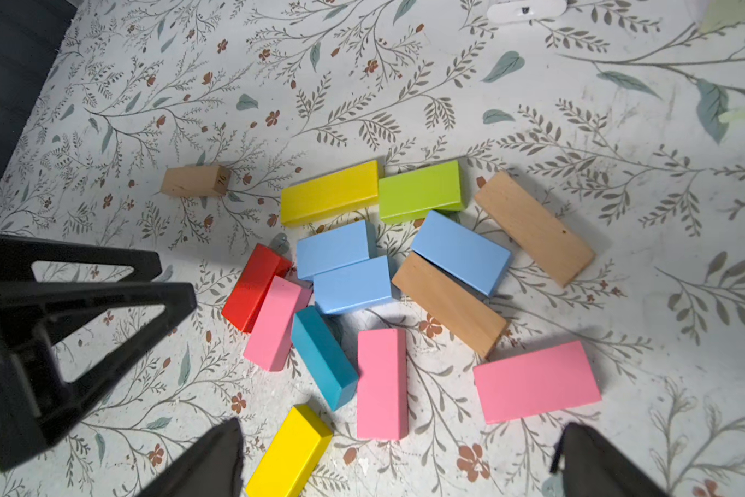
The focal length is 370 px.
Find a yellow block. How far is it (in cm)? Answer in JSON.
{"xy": [290, 461], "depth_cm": 23.7}
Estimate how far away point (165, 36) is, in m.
0.479
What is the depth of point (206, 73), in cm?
42.0
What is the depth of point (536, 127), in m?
0.253
